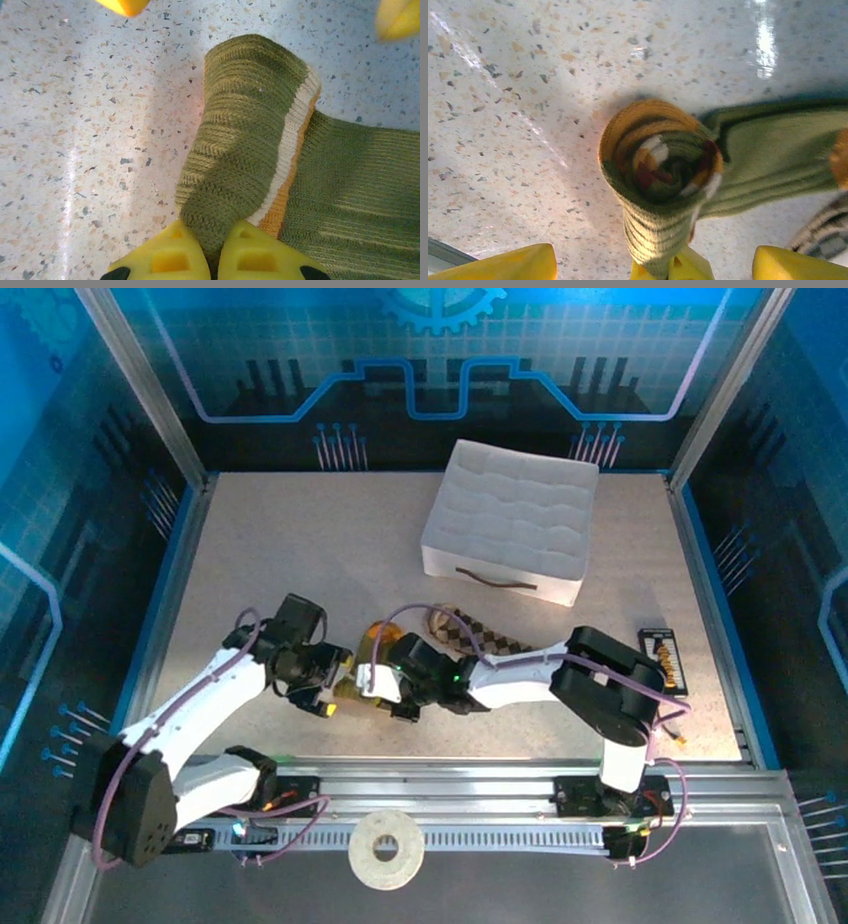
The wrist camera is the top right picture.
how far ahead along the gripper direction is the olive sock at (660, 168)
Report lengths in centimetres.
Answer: 4.1 centimetres
